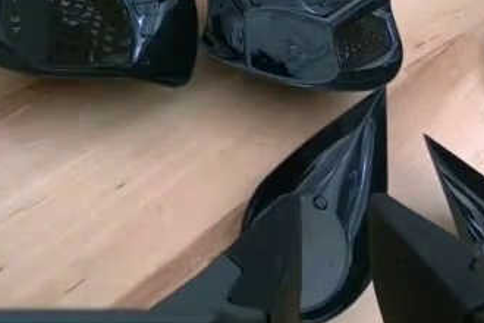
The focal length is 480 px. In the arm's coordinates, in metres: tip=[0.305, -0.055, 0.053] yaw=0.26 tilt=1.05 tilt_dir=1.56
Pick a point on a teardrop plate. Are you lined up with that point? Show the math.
Teardrop plate: pixel (326, 213)
Spot straight below the gripper: (244, 298)
Offset right in the picture ≈ 0.024 m
Offset up in the picture ≈ 0.030 m
Picture right, in the arm's axes = (cos(yaw), sin(yaw)) = (cos(0.26), sin(0.26)) = (0.966, 0.257)
Picture up, in the arm's axes = (-sin(yaw), cos(yaw)) = (-0.257, 0.966)
Move = offset right × picture right + offset up × picture up = 0.024 × (0.966, 0.257) + 0.030 × (-0.257, 0.966) = (0.015, 0.035) m
New position = tip + move = (0.305, -0.055) + (0.015, 0.035) = (0.320, -0.020) m
Length of the move = √(0.015² + 0.035²) = 0.038 m
Lined up (within 0.02 m)? 0.038 ≥ 0.02, so no
